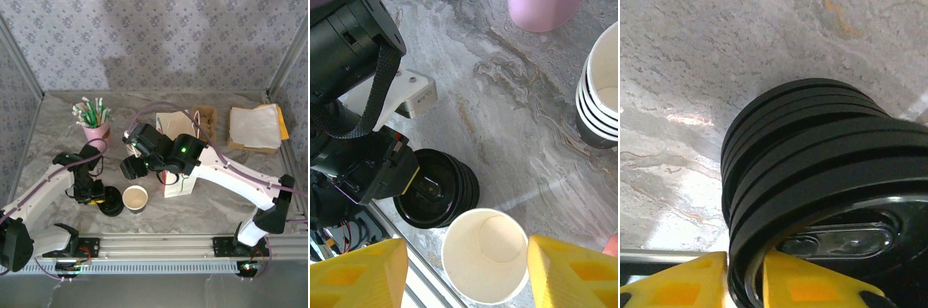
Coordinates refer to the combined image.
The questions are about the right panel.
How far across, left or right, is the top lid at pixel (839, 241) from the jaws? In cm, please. Right: 3.7 centimeters
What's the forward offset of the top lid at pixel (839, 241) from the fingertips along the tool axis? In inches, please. 0.5 inches
